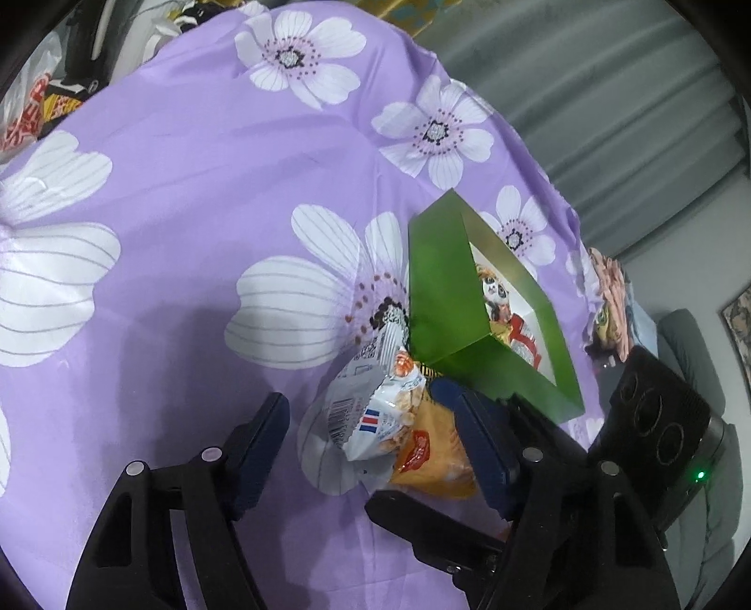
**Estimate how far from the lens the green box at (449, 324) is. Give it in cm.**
I'd say 19.9 cm.

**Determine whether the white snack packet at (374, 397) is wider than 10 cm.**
no

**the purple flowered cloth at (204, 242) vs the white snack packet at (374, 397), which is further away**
Probably the purple flowered cloth.

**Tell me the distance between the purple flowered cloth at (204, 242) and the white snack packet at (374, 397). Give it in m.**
approx 0.123 m

